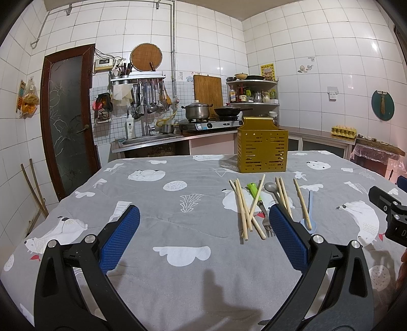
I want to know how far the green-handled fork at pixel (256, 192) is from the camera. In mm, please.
328 millimeters, roughly.

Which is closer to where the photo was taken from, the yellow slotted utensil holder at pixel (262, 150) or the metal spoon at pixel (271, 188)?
It's the metal spoon.

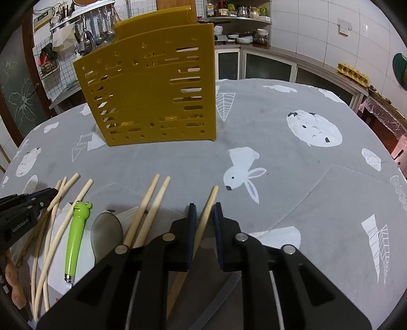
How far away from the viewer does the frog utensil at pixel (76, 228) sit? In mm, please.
The depth is 102 millimeters.

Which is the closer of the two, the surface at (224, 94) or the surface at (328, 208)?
It looks like the surface at (328, 208) is nearer.

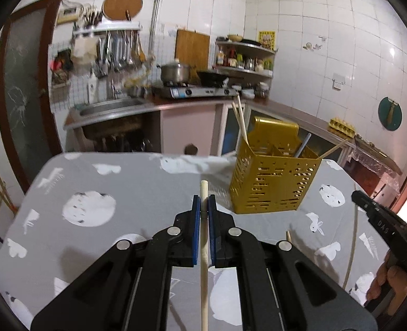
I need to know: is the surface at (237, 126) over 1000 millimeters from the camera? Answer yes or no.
yes

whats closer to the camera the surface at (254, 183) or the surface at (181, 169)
The surface at (254, 183) is nearer the lens.

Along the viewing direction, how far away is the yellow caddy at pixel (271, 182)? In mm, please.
Maybe 258 millimeters.

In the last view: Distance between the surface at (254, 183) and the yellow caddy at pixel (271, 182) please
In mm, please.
About 32 millimeters apart.

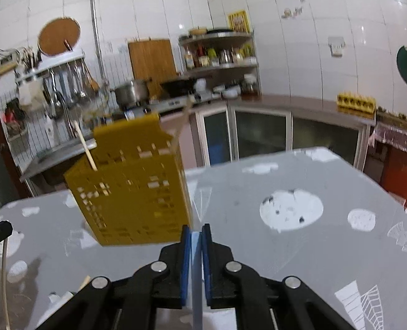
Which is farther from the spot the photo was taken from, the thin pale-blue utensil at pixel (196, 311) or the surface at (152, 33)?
The surface at (152, 33) is the farther one.

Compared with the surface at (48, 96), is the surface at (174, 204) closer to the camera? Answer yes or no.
yes

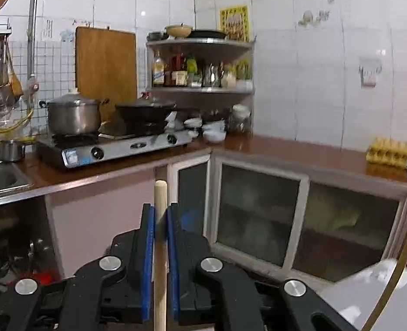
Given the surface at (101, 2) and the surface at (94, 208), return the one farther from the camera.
The surface at (101, 2) is deeper.

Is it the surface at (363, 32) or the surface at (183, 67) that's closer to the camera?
The surface at (363, 32) is nearer the lens.

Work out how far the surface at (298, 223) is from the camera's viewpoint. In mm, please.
About 1224 millimeters.

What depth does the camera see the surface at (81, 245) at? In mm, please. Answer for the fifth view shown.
I'd estimate 973 millimeters.

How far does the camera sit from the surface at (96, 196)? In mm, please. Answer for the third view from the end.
Roughly 274 millimeters from the viewpoint.

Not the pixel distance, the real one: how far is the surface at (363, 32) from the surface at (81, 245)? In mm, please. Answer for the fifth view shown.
1876 millimeters or so.

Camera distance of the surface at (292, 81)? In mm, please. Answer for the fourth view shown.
Depth: 1496 millimeters.

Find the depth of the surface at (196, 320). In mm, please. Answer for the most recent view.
66 millimeters, roughly.

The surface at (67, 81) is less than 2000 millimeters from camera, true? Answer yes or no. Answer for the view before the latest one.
yes

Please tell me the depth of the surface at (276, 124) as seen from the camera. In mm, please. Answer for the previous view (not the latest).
I'd estimate 1236 millimeters.

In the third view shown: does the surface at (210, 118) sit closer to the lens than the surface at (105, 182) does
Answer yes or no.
no

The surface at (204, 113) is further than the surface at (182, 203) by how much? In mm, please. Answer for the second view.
Roughly 28 millimeters.

